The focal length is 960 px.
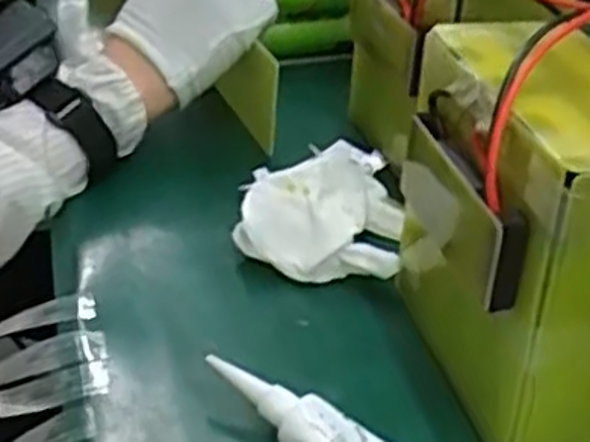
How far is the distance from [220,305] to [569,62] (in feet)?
0.705

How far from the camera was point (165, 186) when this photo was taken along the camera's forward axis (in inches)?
24.98

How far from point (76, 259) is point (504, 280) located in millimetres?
321

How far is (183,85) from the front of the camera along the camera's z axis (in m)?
0.632

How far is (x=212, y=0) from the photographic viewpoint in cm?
61.5

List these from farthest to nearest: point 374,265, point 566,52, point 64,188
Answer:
point 64,188, point 374,265, point 566,52

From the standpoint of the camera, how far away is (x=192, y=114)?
0.644 m

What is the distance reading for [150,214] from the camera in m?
0.622

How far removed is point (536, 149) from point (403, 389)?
150 millimetres

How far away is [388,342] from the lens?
47.9cm

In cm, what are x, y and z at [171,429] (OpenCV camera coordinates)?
(-5.3, 9.0, 42.3)

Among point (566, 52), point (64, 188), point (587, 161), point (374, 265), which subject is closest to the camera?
point (587, 161)

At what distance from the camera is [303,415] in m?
0.406

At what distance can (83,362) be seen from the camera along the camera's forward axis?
45.3 centimetres

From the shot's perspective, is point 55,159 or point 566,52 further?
point 55,159

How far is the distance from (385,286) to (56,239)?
0.229m

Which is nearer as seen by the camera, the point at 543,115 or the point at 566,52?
the point at 543,115

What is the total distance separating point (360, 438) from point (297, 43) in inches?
15.88

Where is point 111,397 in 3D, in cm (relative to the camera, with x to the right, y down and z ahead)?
(-8.2, 7.8, 43.3)

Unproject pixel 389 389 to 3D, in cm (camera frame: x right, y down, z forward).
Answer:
(4.4, 7.9, 45.2)

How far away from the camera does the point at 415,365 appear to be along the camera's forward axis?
0.467 meters
